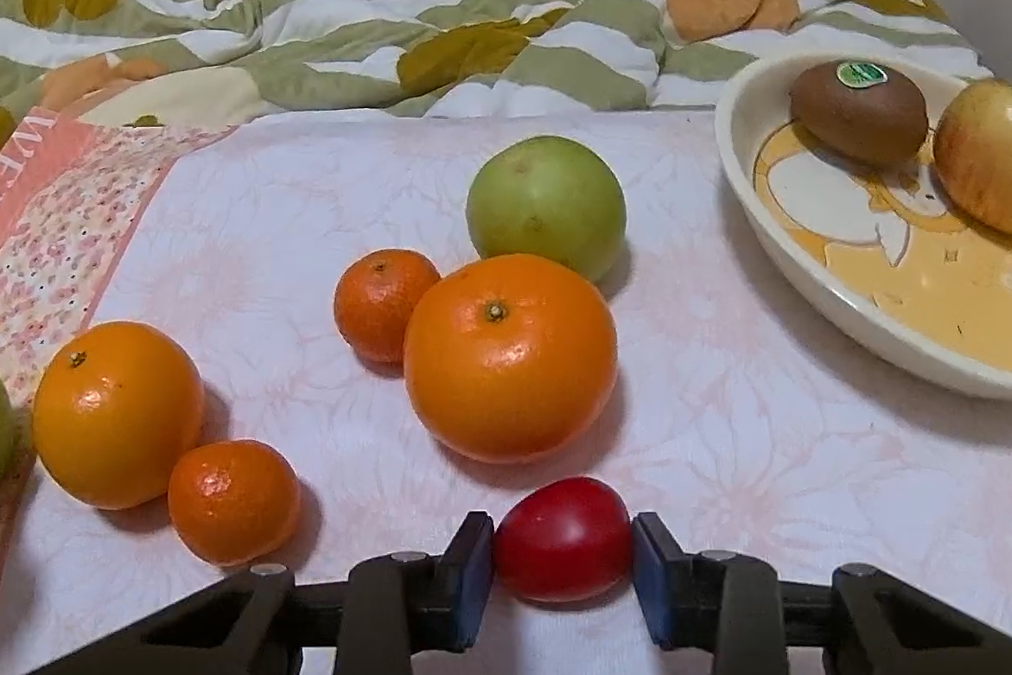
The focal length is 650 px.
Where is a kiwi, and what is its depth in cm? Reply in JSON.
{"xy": [862, 111], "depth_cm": 22.7}
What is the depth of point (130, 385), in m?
0.15
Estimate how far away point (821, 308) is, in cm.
19.2
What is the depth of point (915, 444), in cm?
18.5
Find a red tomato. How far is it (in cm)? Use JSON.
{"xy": [565, 539], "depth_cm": 13.4}
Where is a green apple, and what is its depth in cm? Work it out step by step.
Position in the image: (546, 196)
Endpoints: (471, 185), (625, 219)
Size in pixels = sqrt((625 - 471)**2 + (219 - 185)**2) = 158 px
Actual size ~ 5.0 cm
Depth = focal length * actual size / size in pixels = 650 * 5.0 / 158 = 20.6 cm
